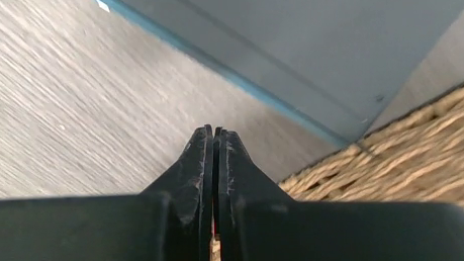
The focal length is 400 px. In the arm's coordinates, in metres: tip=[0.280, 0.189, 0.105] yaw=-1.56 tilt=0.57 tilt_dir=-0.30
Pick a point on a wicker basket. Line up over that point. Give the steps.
Wicker basket: pixel (437, 141)
Going straight down, the gripper lands at: (191, 71)
Offset right in the picture ≈ 0.148 m
Offset up in the picture ≈ -0.042 m
Picture right, in the arm's axes = (cos(yaw), sin(yaw)) = (cos(-1.56), sin(-1.56)) = (0.011, -1.000)
Picture up, in the arm's axes = (-sin(yaw), cos(yaw)) = (1.000, 0.011)
Move = offset right × picture right + offset up × picture up = 0.148 × (0.011, -1.000) + (-0.042) × (1.000, 0.011) = (-0.040, -0.148) m
Goal = tip + move = (0.280, 0.189) + (-0.040, -0.148) = (0.240, 0.041) m
Length of the move = √((-0.040)² + (-0.148)²) = 0.153 m
Lined up to begin with (within 0.02 m)? 0.153 ≥ 0.02, so no
